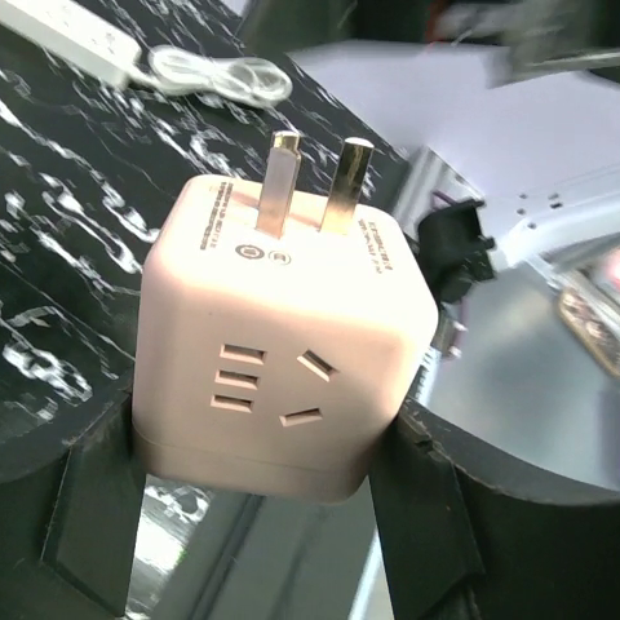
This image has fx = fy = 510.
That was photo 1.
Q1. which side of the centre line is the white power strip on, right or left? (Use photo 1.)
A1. Left.

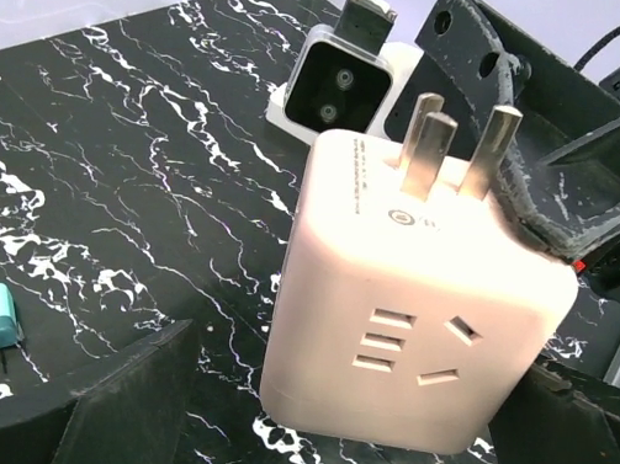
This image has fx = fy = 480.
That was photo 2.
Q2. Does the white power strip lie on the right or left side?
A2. Right.

